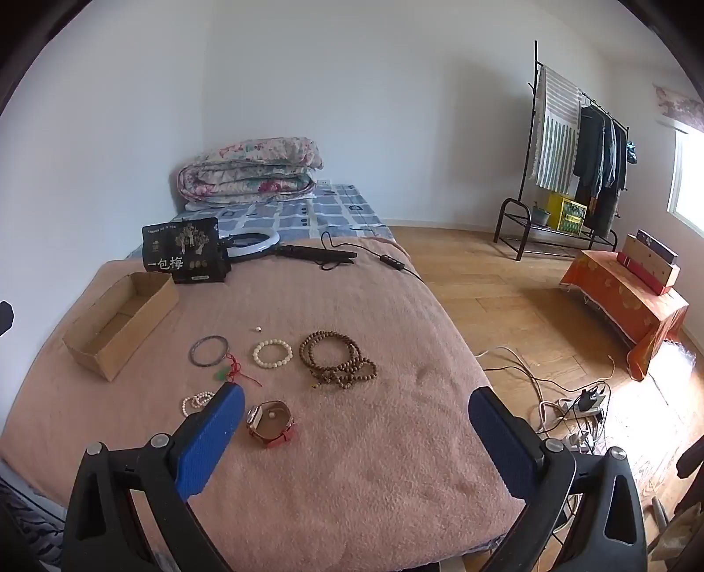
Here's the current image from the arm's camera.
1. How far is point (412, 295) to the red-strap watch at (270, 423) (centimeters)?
38.8
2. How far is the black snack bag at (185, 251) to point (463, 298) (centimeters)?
112.5
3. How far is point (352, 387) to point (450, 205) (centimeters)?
194.2
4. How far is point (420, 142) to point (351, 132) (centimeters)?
48.7
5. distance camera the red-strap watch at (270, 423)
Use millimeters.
309
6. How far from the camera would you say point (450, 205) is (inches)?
75.4
